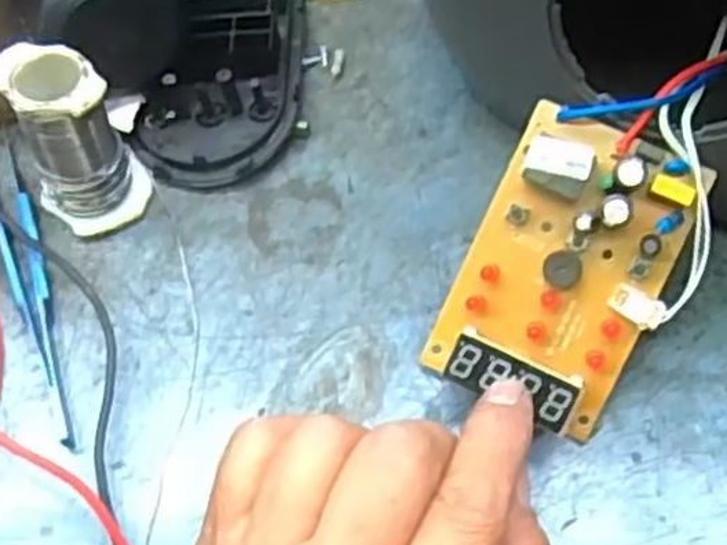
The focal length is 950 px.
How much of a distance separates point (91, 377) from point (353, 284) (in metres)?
0.096

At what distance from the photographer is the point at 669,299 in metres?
0.299

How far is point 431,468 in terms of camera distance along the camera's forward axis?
0.841ft

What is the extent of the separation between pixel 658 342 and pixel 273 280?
136 millimetres

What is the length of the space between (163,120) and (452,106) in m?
0.114

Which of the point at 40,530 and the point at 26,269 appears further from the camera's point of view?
the point at 26,269

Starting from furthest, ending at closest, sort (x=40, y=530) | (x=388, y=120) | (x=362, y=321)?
(x=388, y=120)
(x=362, y=321)
(x=40, y=530)

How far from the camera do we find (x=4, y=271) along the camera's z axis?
340mm

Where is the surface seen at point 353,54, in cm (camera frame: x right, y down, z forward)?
(-0.4, -9.0, 39.1)

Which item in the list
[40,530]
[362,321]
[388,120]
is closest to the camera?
[40,530]

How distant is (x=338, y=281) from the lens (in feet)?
1.117

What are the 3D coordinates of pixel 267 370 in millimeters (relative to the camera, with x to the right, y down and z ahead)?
(-33, 34, 324)

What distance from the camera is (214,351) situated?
32.8 cm

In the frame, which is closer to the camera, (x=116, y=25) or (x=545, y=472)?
(x=545, y=472)

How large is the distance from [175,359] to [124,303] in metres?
0.029

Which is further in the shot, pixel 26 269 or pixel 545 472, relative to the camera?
pixel 26 269

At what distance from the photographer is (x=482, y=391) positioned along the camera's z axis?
29.6 cm

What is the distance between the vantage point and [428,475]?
0.837 feet

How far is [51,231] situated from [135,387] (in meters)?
0.072

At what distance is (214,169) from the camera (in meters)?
0.355

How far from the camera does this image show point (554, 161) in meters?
0.290

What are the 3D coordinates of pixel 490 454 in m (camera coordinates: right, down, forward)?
(0.035, 0.050, 0.263)

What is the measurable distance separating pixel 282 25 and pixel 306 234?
95 millimetres
